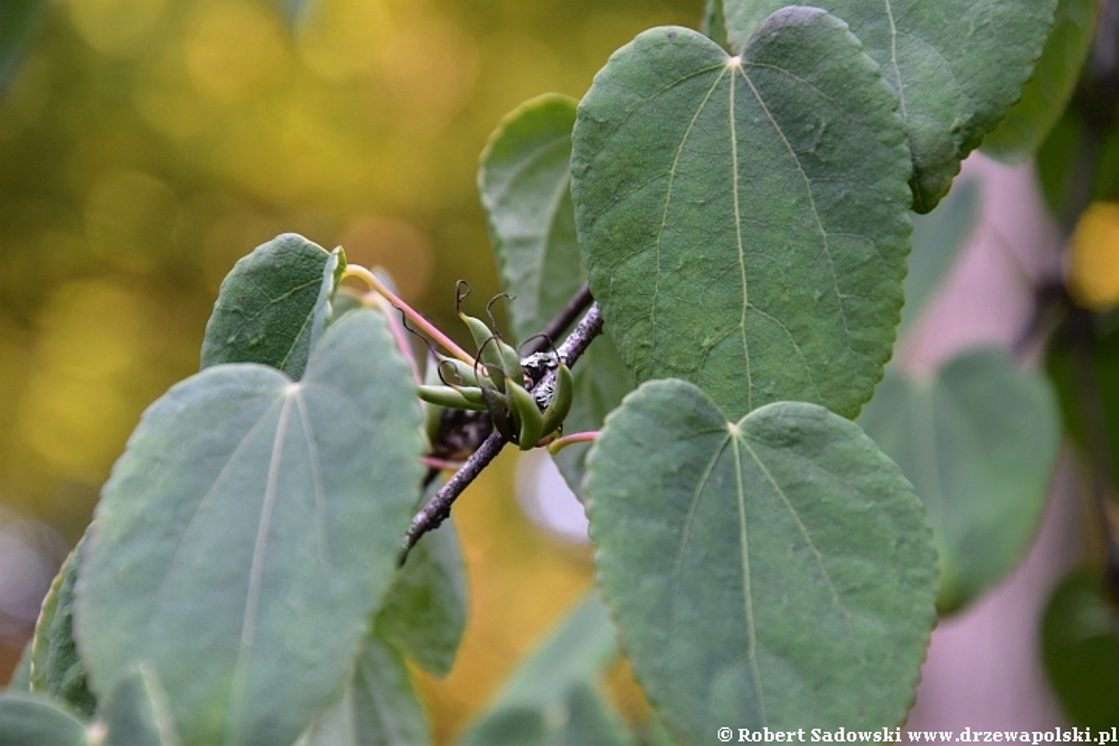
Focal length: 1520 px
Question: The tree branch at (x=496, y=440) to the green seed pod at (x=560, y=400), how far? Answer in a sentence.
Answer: The distance is about 0.5 inches.

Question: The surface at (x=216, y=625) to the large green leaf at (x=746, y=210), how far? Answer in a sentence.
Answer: The distance is about 4.2 inches.

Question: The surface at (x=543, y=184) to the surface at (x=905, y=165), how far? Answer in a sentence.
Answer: The distance is about 4.6 inches.

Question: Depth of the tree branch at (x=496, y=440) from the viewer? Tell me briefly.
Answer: About 9.8 inches from the camera.

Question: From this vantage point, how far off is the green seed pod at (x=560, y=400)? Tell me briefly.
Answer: Depth: 9.7 inches.

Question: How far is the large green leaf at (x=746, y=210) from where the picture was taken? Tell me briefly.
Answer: 9.8 inches.

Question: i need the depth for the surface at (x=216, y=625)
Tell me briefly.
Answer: Looks like 8.4 inches.

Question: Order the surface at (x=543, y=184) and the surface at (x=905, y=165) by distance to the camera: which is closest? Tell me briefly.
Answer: Should be the surface at (x=905, y=165).

